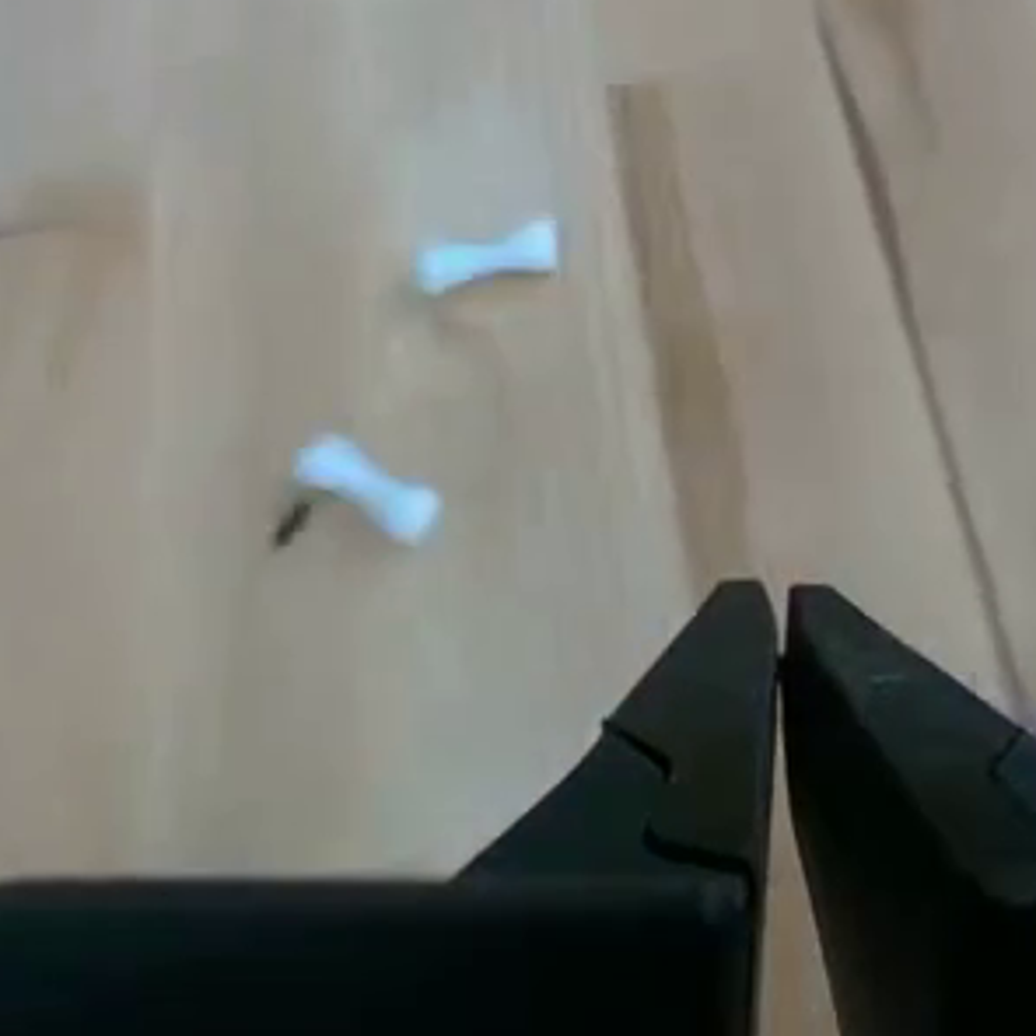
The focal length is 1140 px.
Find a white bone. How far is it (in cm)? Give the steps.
Position in the image: (334, 467)
Endpoints: (306, 451), (432, 526)
Apparent span = √((432 - 306)² + (526 - 451)²) = 147 px
Physical span ≈ 2.5 cm
Distance from the camera = focal length × physical span / apparent span = 1140 × 2.5 / 147 = 19.4 cm
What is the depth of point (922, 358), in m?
0.19
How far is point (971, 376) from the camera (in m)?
0.19
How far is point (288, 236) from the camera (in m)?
0.21
